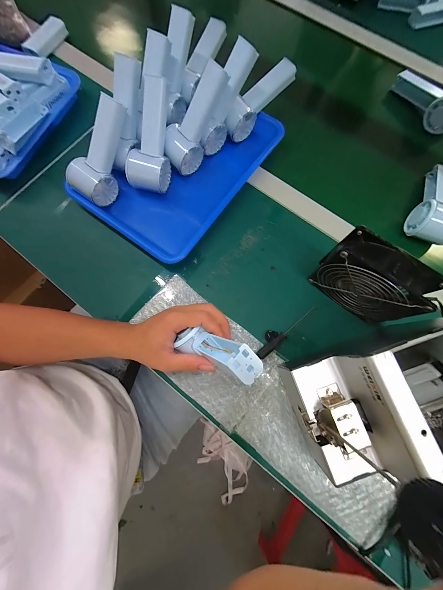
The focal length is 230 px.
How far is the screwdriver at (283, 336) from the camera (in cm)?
34.5
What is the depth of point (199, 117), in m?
0.342
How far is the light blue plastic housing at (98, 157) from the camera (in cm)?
36.9
